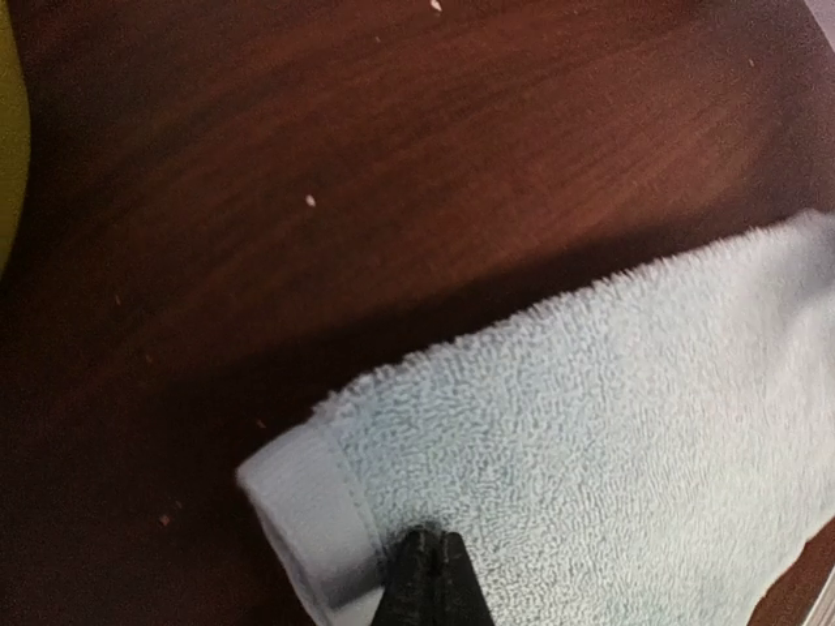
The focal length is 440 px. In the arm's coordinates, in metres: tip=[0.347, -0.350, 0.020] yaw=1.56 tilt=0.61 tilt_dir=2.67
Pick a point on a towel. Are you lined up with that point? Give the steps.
Towel: at (621, 444)
Where the gripper would land, going straight down: (421, 539)
Gap right in the image ≈ 0.060 m
Gap up in the image ≈ 0.021 m
Image right, in the arm's axes = (cos(yaw), sin(yaw)) = (cos(1.56), sin(1.56)) = (0.011, 1.000)
Image up, in the arm's axes = (-sin(yaw), cos(yaw)) = (-1.000, 0.011)
Move = gap right × image right + gap up × image up = 0.060 × (0.011, 1.000) + 0.021 × (-1.000, 0.011) = (-0.020, 0.060) m
New position = tip + move = (0.347, -0.350) + (-0.020, 0.060) = (0.327, -0.290) m
Distance to move = √((-0.020)² + 0.060²) = 0.063 m
Lined up (within 0.02 m)? 0.063 ≥ 0.02, so no
